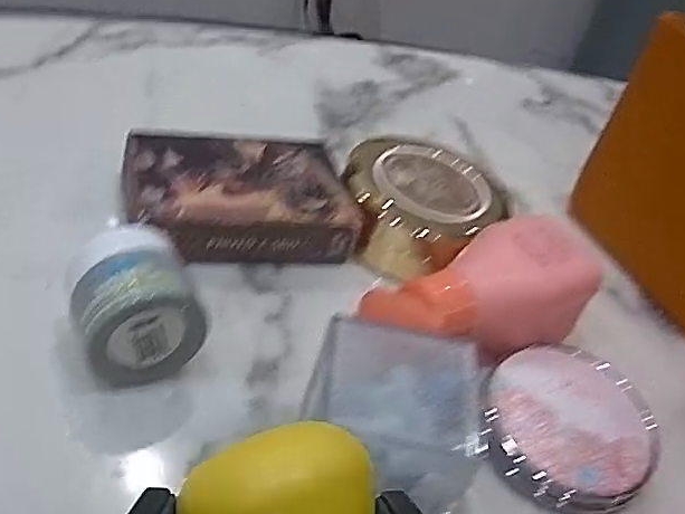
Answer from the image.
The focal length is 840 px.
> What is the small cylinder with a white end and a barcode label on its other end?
It looks like a small jar lying on its side.
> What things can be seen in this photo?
There is a dark patterned box, a round gold container, a small jar, a pink bottle with an orange cap, a clear bluish box, a round pink case, a yellow object and an orange object, around a marbled white surface.
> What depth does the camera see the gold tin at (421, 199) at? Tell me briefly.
Approximately 33.5 centimeters.
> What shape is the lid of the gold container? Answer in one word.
Round
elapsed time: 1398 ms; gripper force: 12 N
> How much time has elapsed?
The elapsed time is 1398 ms.
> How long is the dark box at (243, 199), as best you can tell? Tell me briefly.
Around 9.3 centimeters, longest side.
